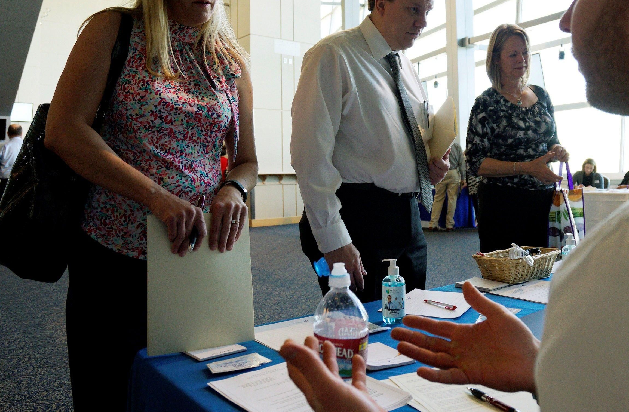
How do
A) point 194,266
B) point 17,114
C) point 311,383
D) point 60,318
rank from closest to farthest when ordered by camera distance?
point 311,383
point 194,266
point 60,318
point 17,114

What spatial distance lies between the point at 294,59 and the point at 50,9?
26.8 feet

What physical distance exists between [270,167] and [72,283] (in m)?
7.83

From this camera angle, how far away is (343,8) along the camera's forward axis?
826 centimetres

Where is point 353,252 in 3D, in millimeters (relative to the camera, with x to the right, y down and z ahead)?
(122, 148, 1652)

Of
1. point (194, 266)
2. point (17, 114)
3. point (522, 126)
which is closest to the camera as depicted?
point (194, 266)

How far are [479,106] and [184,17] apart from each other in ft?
5.23

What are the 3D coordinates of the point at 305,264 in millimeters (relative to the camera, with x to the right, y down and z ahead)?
(-95, 619, 5478)

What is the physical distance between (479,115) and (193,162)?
163 cm

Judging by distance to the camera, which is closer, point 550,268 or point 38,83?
point 550,268

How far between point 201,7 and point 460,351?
1.00m

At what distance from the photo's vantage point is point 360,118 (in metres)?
1.74

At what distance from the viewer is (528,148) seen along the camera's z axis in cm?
233

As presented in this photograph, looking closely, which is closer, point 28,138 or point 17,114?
point 28,138

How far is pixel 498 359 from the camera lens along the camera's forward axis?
30.4 inches

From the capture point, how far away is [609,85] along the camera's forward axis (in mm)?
603

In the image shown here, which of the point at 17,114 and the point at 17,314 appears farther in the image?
the point at 17,114

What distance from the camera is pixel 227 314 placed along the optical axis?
1.17 m

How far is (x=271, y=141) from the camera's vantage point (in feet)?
29.5

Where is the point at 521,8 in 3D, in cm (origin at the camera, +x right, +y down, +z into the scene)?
(338, -323, 835)

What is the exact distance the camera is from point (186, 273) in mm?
1092

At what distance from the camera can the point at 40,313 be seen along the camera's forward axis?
3.76 meters

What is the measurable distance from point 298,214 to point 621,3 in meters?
9.32
